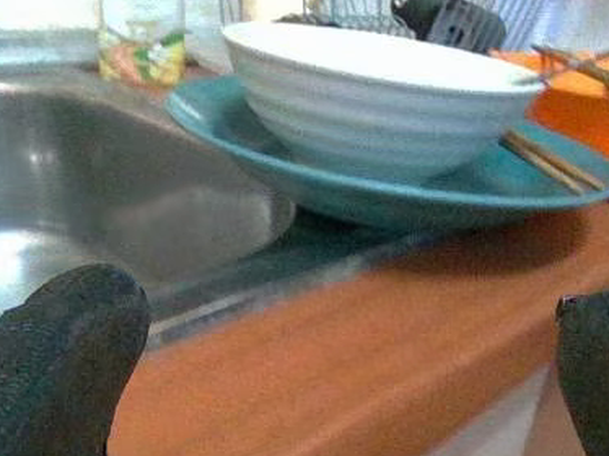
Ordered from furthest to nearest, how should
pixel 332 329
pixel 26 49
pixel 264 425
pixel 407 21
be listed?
pixel 407 21 → pixel 26 49 → pixel 332 329 → pixel 264 425

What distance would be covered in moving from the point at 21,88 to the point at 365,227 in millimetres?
367

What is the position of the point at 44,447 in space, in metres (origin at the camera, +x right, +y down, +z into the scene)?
(-0.027, 0.023, 0.067)

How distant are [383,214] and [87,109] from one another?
0.341 m

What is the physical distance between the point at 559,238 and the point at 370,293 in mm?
127

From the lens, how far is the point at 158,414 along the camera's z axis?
187 mm

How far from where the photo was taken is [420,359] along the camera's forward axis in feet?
0.743

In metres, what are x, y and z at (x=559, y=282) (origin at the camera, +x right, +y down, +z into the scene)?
(0.111, 0.024, 0.290)

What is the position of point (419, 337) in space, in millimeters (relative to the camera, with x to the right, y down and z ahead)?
(41, 40, 239)

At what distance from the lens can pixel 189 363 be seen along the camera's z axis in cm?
21.2

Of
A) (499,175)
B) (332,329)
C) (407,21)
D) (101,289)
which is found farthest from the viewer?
(407,21)

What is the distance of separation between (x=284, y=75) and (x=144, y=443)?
0.164 metres

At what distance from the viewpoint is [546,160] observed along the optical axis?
326mm

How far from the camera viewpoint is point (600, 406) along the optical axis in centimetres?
8.9

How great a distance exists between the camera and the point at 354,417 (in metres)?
0.195

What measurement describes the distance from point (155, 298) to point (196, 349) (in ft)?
0.106

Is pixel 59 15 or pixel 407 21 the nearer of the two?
pixel 59 15

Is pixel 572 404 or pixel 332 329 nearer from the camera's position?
pixel 572 404

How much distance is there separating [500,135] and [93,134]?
337mm

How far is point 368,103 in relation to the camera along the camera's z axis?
276mm

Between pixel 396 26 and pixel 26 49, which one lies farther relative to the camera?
pixel 396 26

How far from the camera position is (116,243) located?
54.3 centimetres

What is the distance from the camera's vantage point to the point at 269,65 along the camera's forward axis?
0.282 meters
